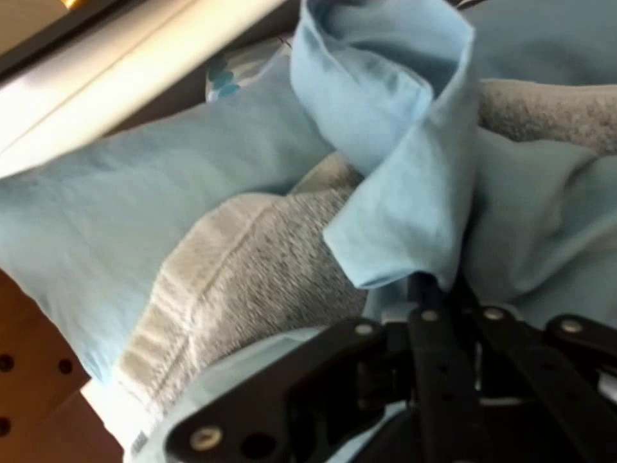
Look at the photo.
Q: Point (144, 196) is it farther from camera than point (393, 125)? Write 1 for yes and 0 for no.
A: 1
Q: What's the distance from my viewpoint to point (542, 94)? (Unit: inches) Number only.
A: 7.3
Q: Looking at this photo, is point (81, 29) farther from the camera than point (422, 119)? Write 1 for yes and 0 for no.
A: 1
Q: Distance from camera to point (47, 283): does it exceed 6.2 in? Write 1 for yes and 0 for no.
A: 1
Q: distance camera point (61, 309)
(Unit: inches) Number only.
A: 8.9
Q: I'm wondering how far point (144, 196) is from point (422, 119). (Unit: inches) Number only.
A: 5.2
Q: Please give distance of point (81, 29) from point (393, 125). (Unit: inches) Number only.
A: 6.5
